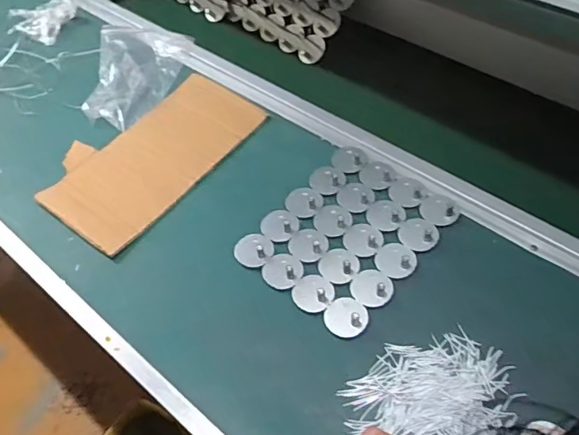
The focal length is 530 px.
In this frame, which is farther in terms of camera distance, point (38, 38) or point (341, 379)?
point (38, 38)

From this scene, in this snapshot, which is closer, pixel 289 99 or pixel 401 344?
pixel 401 344

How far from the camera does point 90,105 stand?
2.578 ft

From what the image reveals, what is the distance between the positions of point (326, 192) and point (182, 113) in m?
0.258

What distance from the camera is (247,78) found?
82.1 cm

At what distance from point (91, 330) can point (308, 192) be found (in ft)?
0.983

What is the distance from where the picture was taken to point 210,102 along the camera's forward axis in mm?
774

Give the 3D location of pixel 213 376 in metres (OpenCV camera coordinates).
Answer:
(-0.079, 0.166, 0.553)

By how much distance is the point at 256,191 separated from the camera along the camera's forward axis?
0.682m

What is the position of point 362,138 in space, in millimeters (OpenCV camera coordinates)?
(99, -107, 715)

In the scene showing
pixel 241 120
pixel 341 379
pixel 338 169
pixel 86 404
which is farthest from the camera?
pixel 86 404

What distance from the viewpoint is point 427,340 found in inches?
21.42

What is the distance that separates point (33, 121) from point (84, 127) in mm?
93

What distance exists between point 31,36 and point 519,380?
92.4 centimetres

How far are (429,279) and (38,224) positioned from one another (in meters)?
0.490

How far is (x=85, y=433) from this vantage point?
1279 mm

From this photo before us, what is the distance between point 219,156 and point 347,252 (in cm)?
23.5

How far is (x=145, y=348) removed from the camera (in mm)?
568

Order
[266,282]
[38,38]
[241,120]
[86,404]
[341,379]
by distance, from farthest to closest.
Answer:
[86,404] > [38,38] > [241,120] > [266,282] > [341,379]

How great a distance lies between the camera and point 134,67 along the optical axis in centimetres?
82.8

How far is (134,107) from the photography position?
2.610 ft

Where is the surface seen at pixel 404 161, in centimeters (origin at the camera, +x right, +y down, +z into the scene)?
(14.7, -7.2, 67.9)

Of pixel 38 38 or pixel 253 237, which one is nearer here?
pixel 253 237
